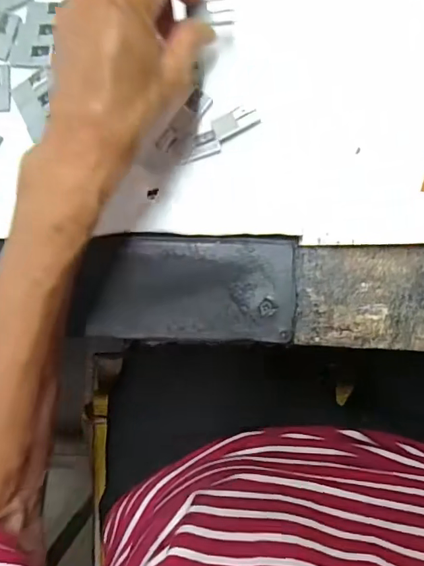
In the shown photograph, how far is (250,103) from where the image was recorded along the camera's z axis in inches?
10.73

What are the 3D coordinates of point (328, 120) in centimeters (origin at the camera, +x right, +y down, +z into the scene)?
(6.6, -9.2, 26.8)

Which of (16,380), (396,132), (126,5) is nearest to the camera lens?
(126,5)

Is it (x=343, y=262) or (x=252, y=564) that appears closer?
(x=252, y=564)

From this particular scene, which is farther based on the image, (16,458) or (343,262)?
(343,262)

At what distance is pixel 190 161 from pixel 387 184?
110mm

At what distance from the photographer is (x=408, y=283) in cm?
26.7

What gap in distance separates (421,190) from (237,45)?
0.133 meters

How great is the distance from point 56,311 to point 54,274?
0.066ft

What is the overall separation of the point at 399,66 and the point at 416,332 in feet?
0.489

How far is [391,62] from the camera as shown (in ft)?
0.875

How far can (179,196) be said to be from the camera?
27.3 cm

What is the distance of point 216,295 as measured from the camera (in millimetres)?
266

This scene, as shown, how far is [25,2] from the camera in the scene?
0.938 feet

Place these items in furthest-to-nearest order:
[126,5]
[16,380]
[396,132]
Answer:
[396,132], [16,380], [126,5]

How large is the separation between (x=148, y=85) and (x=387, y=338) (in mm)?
182

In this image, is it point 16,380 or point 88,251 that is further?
point 88,251

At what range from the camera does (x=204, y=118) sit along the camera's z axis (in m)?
0.274

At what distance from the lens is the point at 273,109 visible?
0.272m

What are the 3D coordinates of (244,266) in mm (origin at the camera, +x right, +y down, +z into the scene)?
(18, -9, 263)

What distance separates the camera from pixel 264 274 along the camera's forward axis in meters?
0.263

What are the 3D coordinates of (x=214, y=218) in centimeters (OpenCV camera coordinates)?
(0.1, -3.6, 26.6)

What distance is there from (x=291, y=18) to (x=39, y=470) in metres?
0.286
